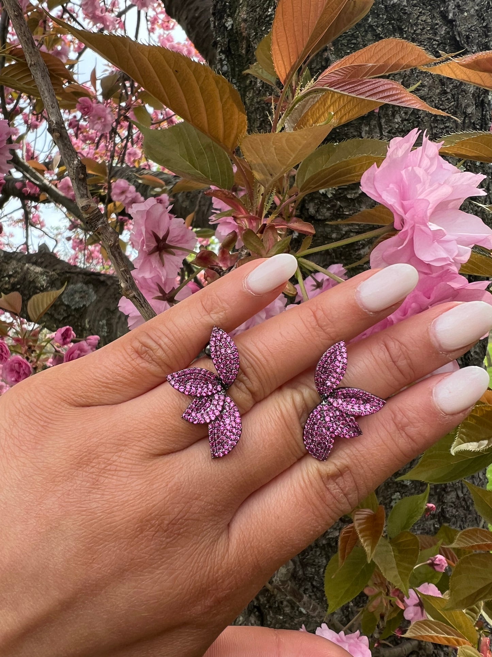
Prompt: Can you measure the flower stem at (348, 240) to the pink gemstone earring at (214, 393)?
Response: 5.9 cm

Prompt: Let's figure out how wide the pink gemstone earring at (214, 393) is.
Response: 1.5 cm

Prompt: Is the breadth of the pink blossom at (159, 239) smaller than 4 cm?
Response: Yes

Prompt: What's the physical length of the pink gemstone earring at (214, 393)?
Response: 3.7 cm

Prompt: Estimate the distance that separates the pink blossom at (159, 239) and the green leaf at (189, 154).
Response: 3.9 cm

